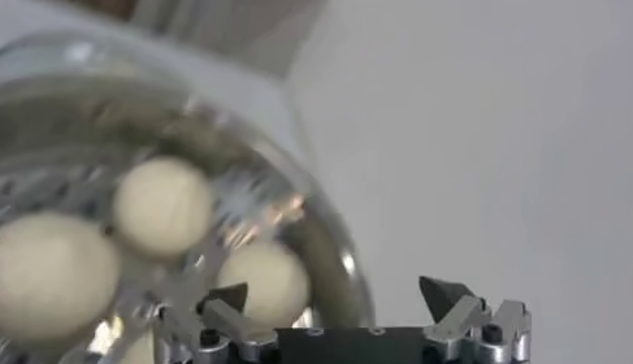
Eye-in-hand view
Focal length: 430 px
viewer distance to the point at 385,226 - 60.4 cm
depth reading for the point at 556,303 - 42.4 cm
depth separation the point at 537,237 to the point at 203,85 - 26.6 cm
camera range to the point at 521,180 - 47.4 cm
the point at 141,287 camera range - 30.3 cm
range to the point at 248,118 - 72.6 cm
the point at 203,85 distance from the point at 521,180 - 50.7 cm
